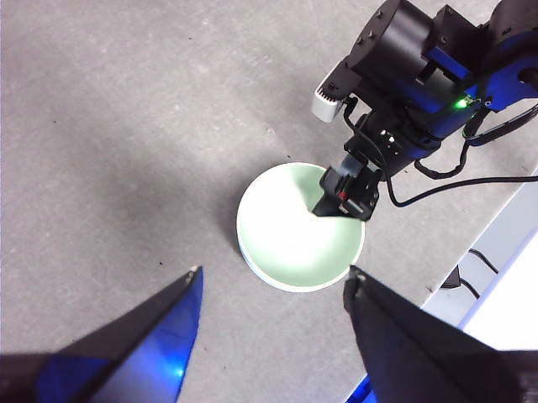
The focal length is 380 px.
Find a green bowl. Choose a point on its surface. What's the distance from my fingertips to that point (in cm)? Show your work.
Where the fingertips would meet: pixel (274, 279), depth ≈ 13.3 cm
Green bowl: pixel (299, 251), depth ≈ 45.8 cm
Ahead = object depth - fingertip depth = 45.8 - 13.3 = 32.5 cm
Right of the fingertips ≈ 3.0 cm
Down from the fingertips ≈ 3.2 cm
Distance = √(ahead² + right² + down²) = √(32.5² + 3.0² + 3.2²) = 32.8 cm
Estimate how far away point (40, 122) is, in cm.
50.2
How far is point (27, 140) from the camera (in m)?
0.49
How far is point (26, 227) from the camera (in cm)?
45.0
